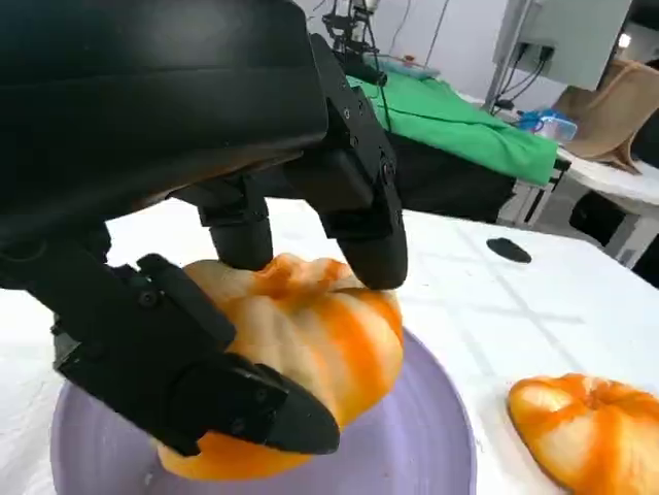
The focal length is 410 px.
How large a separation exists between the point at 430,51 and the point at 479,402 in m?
1.96

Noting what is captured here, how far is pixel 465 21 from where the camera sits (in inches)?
72.61

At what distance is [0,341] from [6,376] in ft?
0.10

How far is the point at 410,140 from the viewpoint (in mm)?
689

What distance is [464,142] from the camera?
0.69 metres

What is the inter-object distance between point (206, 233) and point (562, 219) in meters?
1.66

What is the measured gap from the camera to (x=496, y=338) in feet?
1.12

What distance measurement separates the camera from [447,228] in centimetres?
53.8

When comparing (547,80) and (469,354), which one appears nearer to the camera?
(469,354)

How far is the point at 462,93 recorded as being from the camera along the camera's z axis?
200.6 cm

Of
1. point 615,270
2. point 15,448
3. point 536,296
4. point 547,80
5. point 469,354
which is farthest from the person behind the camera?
point 547,80

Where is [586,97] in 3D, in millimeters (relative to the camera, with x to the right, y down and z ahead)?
(649, -393, 1035)

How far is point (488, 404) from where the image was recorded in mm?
270

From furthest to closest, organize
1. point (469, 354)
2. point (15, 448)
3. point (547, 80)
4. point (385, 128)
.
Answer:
point (547, 80), point (385, 128), point (469, 354), point (15, 448)

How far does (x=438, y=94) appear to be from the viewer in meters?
1.04

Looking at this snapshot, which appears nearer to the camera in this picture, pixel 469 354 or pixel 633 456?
pixel 633 456

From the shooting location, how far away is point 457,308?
369 mm

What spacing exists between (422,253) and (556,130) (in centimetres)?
78.4

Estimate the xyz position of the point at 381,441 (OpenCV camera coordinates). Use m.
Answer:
(0.026, 0.107, 0.224)

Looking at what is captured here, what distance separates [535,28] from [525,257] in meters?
0.96

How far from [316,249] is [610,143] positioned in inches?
36.45

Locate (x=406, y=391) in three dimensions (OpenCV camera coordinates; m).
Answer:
(0.044, 0.088, 0.250)

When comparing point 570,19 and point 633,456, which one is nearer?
point 633,456
